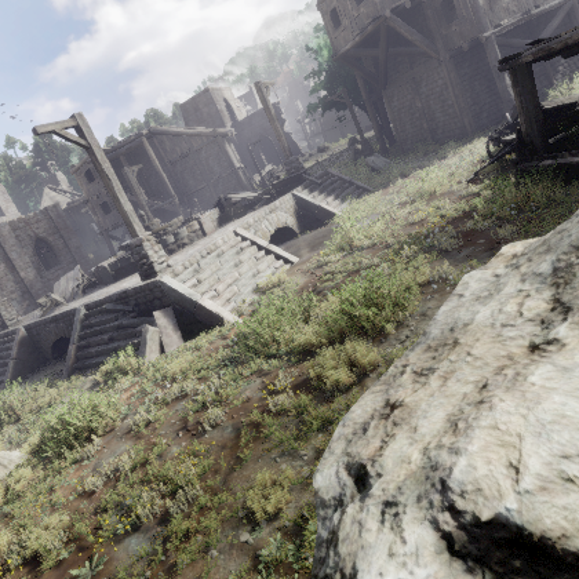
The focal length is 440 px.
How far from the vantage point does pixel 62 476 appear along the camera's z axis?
262 inches

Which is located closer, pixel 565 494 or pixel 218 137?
pixel 565 494

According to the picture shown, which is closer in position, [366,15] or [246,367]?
[246,367]

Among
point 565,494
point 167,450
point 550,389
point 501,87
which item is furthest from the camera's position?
point 501,87

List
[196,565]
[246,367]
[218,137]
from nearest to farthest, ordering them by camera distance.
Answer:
1. [196,565]
2. [246,367]
3. [218,137]

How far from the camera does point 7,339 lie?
630 inches

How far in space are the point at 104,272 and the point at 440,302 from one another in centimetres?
1331

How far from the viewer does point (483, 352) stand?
2155mm

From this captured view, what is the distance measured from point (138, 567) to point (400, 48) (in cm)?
2396

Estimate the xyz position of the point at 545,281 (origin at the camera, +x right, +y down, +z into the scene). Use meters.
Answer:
(1.31, -0.04, 2.46)

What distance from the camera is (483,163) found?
14189mm

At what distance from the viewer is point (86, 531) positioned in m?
5.17

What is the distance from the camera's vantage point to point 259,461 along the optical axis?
5209 mm

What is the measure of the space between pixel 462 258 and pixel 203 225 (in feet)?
35.9

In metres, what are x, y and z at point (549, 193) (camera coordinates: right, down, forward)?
(5.05, -1.91, 9.33)

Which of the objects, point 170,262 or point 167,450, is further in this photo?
point 170,262

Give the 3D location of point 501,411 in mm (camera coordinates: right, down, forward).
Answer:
(714, 418, 1627)

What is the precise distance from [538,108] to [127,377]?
11.3m

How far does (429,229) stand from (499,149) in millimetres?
6929

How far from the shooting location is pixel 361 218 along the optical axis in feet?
50.4

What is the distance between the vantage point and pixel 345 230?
40.8ft

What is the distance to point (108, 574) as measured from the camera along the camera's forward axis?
4455mm

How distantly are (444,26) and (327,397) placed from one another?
20544 mm
